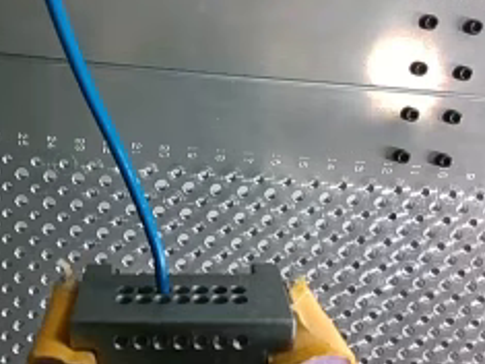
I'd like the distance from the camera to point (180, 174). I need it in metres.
0.443 m.
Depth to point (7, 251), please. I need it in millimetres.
442 mm.
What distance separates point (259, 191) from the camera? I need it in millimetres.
453 mm.
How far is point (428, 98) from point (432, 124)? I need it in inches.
0.8 in.
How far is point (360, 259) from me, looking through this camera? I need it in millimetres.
476 mm.
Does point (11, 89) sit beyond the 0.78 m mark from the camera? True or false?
False.
